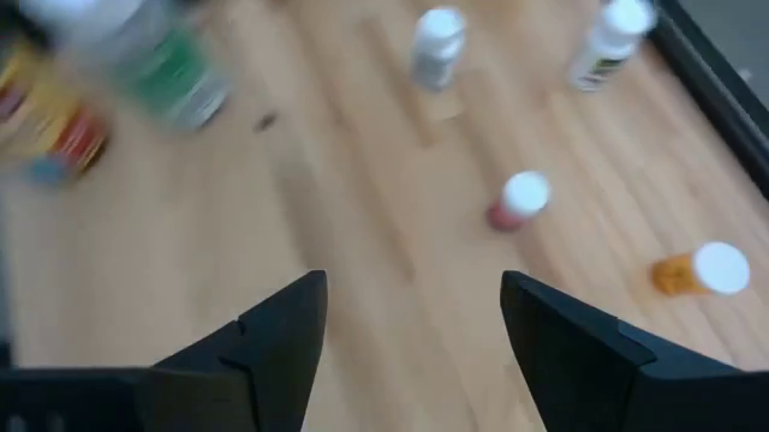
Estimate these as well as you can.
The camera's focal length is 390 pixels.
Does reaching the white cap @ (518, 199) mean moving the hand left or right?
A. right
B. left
A.

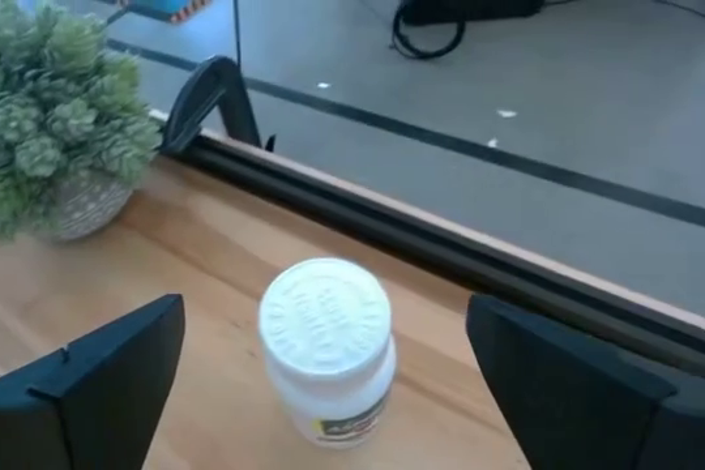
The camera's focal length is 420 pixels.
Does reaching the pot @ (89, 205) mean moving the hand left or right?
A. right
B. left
B.

